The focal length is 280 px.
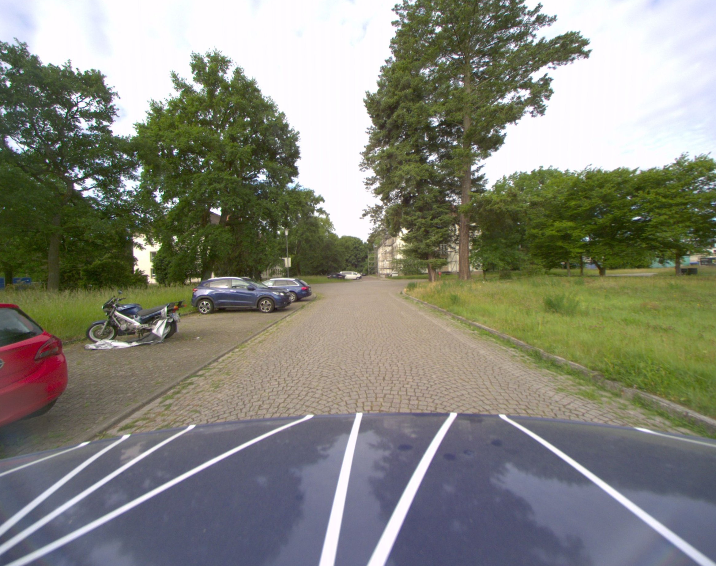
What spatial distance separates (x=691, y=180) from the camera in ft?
70.3

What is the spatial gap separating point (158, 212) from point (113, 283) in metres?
12.3

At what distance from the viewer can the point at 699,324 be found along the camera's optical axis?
22.0ft

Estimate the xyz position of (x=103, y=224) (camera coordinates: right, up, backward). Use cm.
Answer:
(-1731, 395, -1892)

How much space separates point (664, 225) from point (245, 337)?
3227cm

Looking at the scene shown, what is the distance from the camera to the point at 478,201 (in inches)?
696

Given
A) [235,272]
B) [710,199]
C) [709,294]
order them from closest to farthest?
[709,294]
[710,199]
[235,272]

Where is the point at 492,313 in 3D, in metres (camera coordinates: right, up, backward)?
(3.98, -0.90, -8.26)

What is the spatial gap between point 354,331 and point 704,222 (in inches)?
1258

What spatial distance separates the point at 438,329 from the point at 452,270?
5394cm

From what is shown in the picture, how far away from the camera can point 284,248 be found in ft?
214

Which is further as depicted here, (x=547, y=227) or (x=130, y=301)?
(x=547, y=227)

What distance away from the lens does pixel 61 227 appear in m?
20.6

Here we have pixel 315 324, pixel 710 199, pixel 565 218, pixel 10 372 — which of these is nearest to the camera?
pixel 10 372

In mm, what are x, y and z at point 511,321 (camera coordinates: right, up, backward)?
(4159, -1029, -7544)

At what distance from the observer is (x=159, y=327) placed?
6.91 metres

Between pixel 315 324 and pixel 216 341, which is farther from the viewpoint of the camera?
pixel 315 324

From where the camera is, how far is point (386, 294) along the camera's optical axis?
20.9 metres

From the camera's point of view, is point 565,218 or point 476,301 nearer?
point 476,301

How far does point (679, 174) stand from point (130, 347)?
37049mm

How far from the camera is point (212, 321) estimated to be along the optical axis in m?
11.0

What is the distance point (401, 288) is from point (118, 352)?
23.0m

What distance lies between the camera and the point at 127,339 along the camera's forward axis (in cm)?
691
